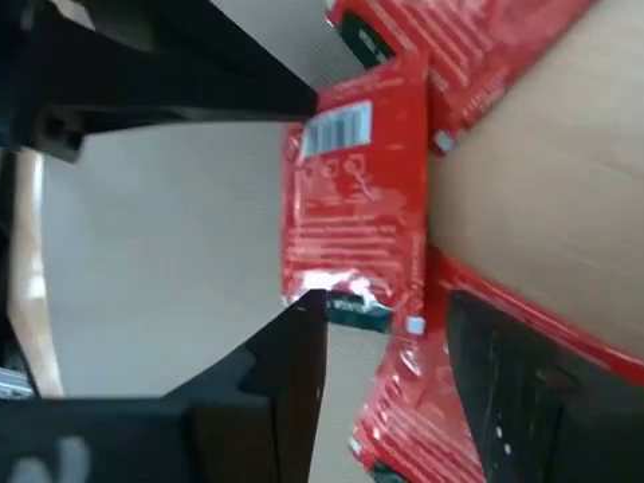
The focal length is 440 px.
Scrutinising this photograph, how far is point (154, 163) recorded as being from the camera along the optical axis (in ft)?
0.783

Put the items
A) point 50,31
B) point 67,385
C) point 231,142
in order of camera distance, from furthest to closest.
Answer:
point 67,385 → point 231,142 → point 50,31

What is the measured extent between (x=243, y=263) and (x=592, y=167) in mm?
135

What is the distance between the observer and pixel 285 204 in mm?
162

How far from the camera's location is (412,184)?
0.122 meters

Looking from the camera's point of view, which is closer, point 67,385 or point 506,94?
point 506,94

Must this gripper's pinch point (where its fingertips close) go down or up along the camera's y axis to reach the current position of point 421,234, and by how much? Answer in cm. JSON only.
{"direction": "up", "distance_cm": 2.0}

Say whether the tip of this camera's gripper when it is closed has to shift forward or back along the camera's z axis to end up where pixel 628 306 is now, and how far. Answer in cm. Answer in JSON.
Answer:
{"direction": "back", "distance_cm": 2.1}

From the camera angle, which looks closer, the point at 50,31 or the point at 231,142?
the point at 50,31

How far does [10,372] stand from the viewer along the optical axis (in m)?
0.462

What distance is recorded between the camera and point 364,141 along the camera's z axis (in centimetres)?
13.5

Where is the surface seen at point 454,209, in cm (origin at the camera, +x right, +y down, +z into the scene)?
(3.6, -0.9, 11.6)

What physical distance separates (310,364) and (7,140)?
9.7 cm

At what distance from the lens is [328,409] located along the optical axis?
15.4 cm

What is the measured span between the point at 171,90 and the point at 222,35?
26 mm

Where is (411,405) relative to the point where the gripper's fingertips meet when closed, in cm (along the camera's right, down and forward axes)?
(0.9, 3.1, 2.1)

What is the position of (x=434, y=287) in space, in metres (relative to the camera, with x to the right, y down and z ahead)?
(0.032, 0.013, 0.122)

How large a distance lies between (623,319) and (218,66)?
5.20 inches

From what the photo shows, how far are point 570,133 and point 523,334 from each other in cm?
4.8

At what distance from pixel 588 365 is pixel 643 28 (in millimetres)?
69

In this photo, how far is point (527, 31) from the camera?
99 mm

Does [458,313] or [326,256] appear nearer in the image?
[458,313]

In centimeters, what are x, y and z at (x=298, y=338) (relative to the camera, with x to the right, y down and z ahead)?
(-0.4, 1.7, 7.6)

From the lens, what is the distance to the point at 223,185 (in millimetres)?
194

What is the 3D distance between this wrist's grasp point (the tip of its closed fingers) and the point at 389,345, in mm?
31

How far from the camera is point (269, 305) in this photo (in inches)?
6.90

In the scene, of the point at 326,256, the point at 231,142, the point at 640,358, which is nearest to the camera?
the point at 640,358
